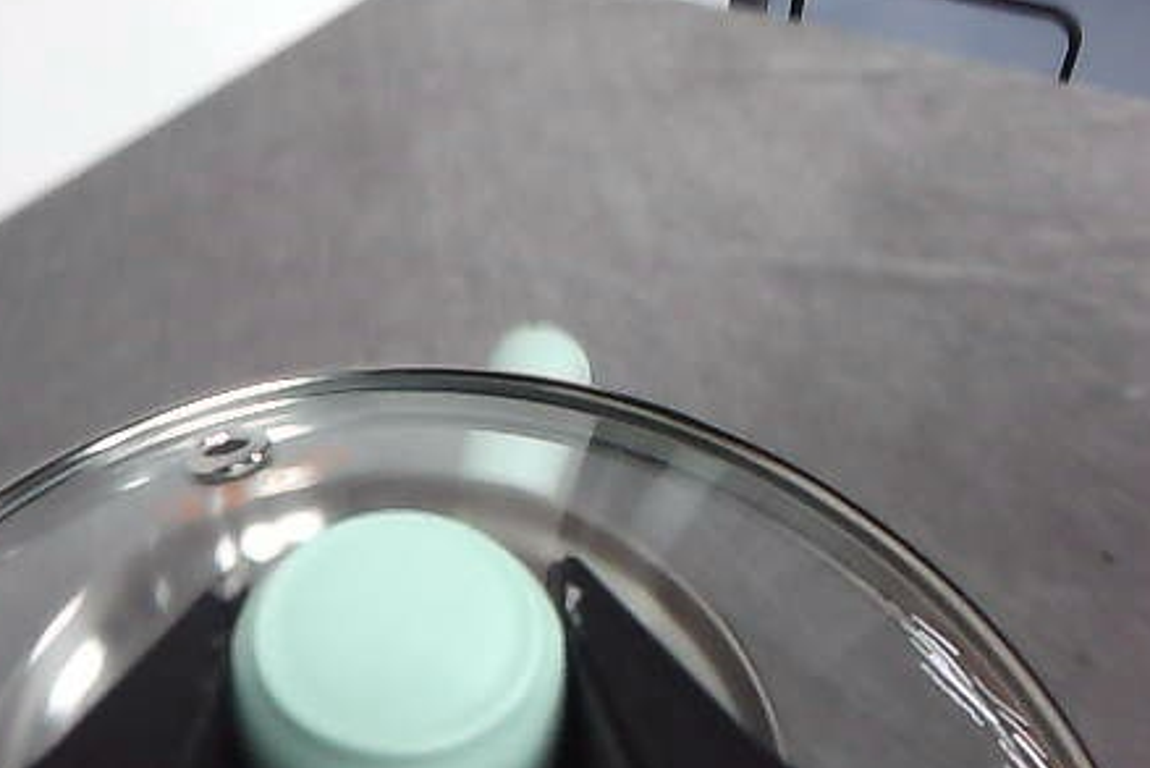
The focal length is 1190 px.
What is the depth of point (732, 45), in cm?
77.9
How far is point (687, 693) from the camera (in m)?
0.092
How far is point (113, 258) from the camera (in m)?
0.613
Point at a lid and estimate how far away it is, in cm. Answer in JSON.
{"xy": [831, 640], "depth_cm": 16.3}
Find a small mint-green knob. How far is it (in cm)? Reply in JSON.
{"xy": [399, 661], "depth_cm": 10.3}
